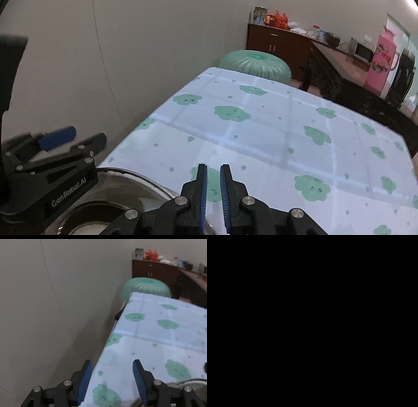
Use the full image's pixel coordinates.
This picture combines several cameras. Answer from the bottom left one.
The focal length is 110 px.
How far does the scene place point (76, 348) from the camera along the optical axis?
23.28 inches

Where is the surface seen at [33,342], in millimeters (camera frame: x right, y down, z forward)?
(-254, 63, 320)

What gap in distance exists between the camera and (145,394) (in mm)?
61

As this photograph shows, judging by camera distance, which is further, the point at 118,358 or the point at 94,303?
the point at 94,303

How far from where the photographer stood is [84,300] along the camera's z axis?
23.96 inches

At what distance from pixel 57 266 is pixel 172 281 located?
8.176ft

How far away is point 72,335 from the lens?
55.1 cm

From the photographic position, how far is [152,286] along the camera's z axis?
0.943m

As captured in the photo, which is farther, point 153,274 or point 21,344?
point 153,274

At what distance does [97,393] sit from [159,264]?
2565 millimetres

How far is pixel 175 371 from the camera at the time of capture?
171mm

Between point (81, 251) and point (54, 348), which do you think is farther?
point (81, 251)

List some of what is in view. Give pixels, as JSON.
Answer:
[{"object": "bowls", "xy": [205, 391]}]

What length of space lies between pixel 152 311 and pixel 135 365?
289mm

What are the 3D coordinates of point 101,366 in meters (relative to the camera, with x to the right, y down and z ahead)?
(-0.005, 0.092, 0.213)

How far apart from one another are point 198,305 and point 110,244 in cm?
94.8

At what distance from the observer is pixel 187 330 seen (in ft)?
0.826

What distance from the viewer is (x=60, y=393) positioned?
5.9 centimetres
